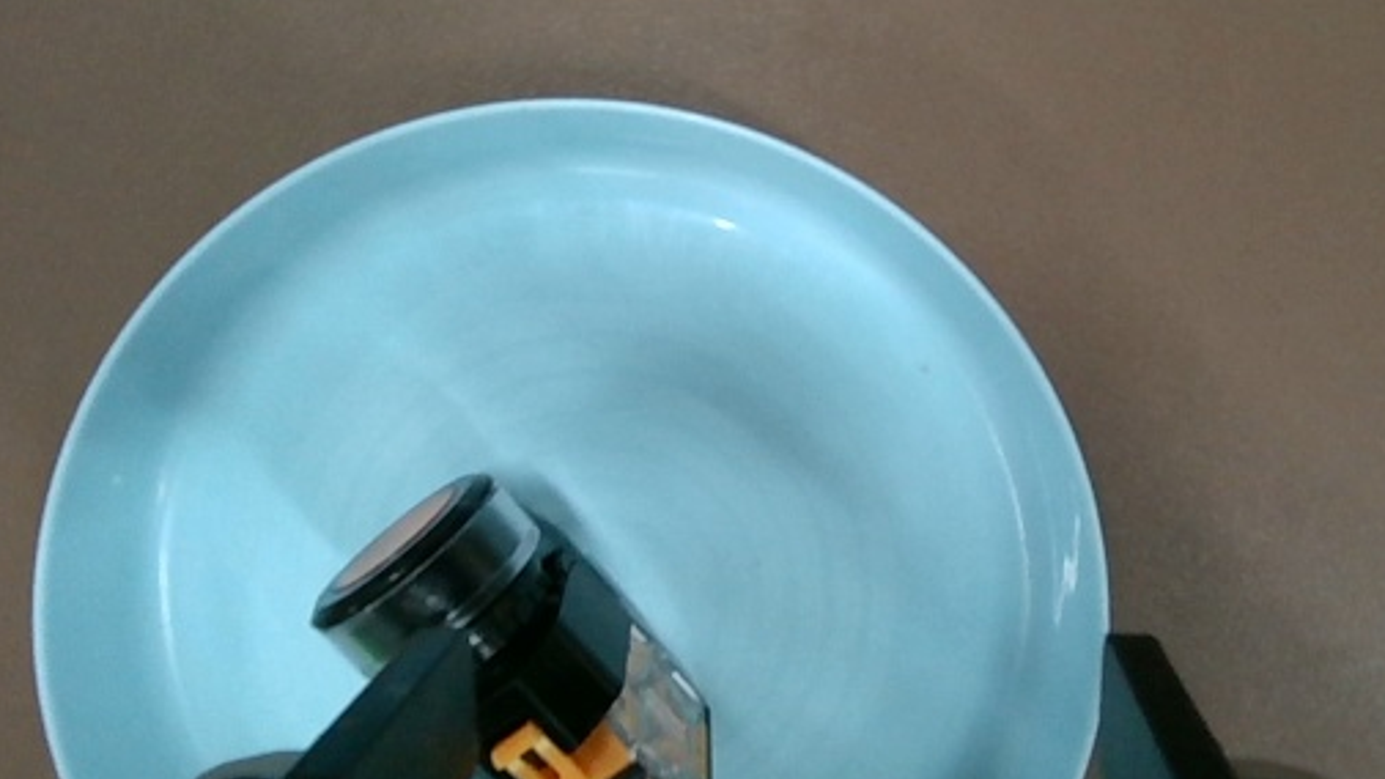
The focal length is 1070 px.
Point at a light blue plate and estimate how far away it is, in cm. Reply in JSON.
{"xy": [654, 316], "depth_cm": 19.7}
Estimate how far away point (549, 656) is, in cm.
17.0
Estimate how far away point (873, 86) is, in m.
0.200
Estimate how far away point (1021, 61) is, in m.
0.201
